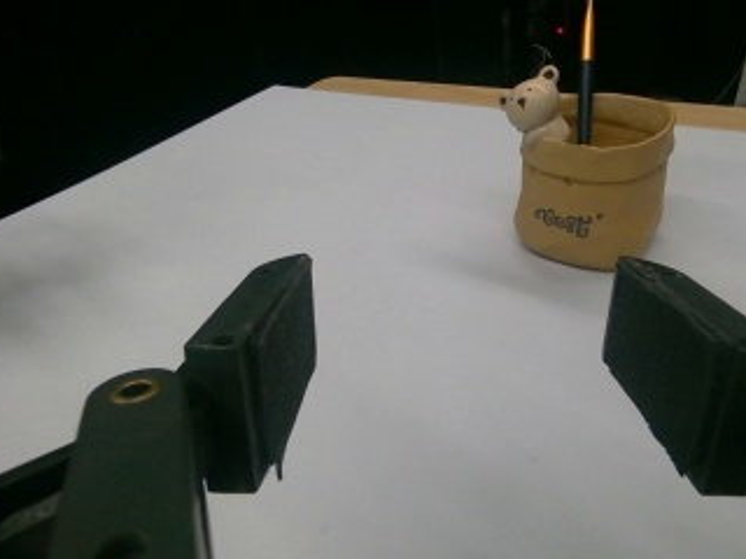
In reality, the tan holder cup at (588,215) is 7.3 centimeters wide.
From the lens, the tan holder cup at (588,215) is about 26.5 centimeters away.
